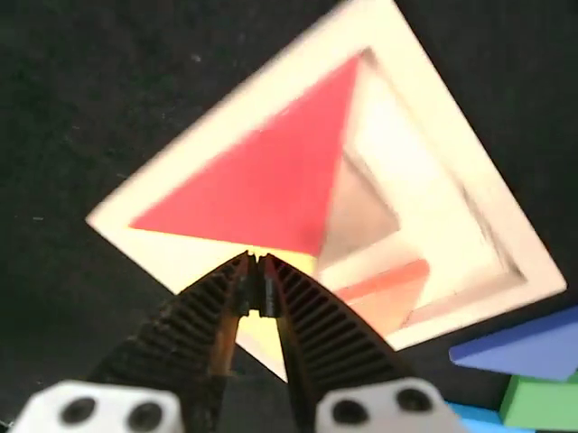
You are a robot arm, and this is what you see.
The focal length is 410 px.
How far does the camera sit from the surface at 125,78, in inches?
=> Roughly 4.9 inches
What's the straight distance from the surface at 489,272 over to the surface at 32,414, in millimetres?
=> Roughly 140 millimetres
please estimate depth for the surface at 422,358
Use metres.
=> Roughly 0.184 metres
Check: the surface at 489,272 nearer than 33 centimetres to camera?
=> Yes
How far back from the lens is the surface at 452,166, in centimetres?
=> Roughly 12.4 centimetres
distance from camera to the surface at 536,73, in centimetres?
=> Roughly 11.1 centimetres
